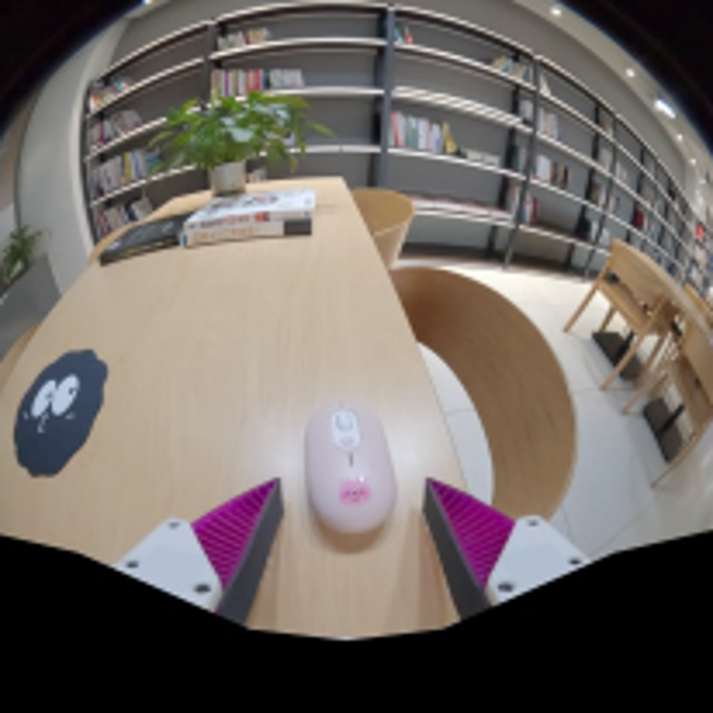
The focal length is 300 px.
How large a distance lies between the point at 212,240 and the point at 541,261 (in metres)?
2.973

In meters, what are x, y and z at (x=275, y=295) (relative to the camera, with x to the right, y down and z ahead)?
(-0.106, -0.080, 0.384)

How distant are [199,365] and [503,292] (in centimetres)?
215.6

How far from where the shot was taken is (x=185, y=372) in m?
0.278

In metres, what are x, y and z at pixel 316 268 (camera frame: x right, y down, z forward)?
(-0.059, -0.134, 0.443)

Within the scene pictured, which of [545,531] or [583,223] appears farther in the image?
[583,223]

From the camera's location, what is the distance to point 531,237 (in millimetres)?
2358

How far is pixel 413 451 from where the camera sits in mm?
232

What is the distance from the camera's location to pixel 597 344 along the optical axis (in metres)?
1.640

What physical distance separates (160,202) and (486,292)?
2.472 m

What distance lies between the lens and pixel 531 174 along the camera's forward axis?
1.738 meters

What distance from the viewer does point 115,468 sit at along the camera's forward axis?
0.188 m

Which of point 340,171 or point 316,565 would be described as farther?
point 340,171

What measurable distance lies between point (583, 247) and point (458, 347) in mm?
3201

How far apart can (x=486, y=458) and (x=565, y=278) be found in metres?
2.323

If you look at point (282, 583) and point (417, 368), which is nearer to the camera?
point (282, 583)

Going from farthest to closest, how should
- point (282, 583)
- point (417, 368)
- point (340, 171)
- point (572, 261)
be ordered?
1. point (572, 261)
2. point (340, 171)
3. point (417, 368)
4. point (282, 583)

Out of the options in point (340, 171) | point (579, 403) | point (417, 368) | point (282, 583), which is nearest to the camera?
point (282, 583)

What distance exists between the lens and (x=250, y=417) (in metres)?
0.246

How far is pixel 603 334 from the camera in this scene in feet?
5.274

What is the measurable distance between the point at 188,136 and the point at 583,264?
3651mm

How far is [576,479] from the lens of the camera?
3.101 ft

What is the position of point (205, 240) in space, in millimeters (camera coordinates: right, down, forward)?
(-295, -233, 515)
